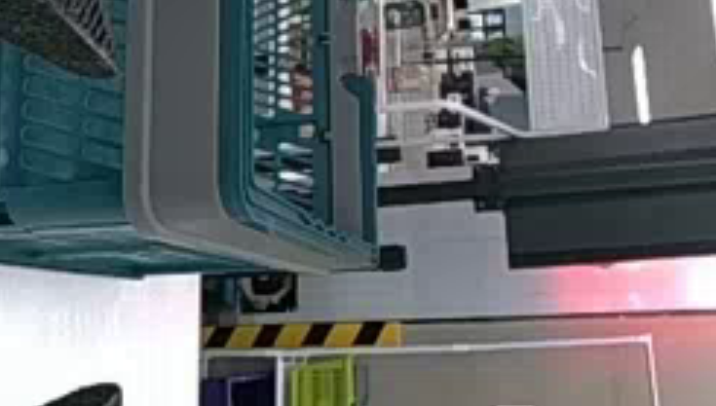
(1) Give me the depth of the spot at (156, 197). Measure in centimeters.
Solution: ~28.8 centimeters
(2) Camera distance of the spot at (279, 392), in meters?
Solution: ~1.909 meters
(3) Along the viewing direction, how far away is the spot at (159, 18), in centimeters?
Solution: ~30.2 centimeters
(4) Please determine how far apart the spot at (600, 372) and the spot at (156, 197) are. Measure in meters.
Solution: ~2.070 meters
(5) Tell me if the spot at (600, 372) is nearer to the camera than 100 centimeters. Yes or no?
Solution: no
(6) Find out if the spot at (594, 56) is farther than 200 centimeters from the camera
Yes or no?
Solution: no
